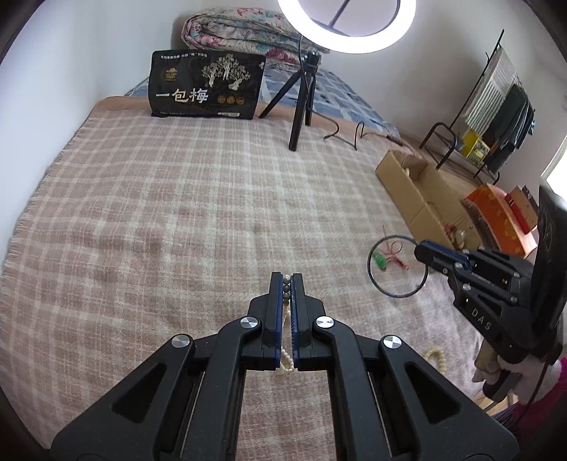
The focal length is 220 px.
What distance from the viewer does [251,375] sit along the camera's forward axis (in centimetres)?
16.7

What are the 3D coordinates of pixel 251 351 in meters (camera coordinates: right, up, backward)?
(-0.011, -0.042, -0.063)

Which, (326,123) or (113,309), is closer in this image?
(113,309)

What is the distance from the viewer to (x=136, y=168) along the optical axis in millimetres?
268

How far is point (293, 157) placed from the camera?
1.268 feet

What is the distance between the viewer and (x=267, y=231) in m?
0.272

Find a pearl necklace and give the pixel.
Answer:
(286, 361)

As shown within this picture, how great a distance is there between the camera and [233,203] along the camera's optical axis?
28.4cm

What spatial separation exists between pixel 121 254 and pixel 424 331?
1.312 feet

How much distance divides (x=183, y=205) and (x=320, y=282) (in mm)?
194

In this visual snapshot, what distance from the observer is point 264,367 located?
6.3 cm

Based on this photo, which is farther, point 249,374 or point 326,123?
point 326,123

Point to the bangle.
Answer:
(396, 266)

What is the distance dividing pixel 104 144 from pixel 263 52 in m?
0.927

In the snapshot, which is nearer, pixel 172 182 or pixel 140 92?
pixel 172 182

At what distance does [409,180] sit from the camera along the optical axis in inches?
13.49

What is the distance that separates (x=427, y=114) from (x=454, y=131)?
342 mm

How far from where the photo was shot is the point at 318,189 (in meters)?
0.348

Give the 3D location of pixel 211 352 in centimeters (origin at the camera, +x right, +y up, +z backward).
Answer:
(-2.4, -4.3, -6.1)
